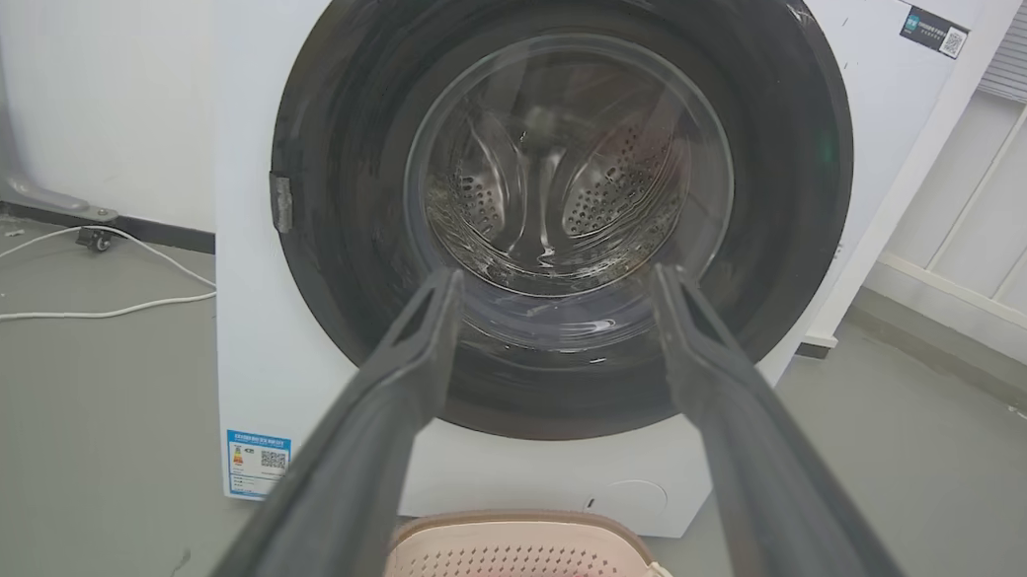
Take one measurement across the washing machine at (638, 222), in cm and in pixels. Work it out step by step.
True size ≈ 61.6 cm
Edges: (217, 222), (867, 222)
Size in pixels = 867 - 217 = 650 px
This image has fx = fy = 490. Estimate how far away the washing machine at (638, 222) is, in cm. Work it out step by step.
Depth = focal length · true size / size in pixels = 490 · 61.6 / 650 = 46.4 cm
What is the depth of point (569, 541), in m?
0.556
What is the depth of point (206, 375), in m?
0.765
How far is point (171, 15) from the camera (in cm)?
83.3
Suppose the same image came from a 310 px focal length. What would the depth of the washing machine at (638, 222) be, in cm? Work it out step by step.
Depth = focal length · true size / size in pixels = 310 · 61.6 / 650 = 29.4 cm
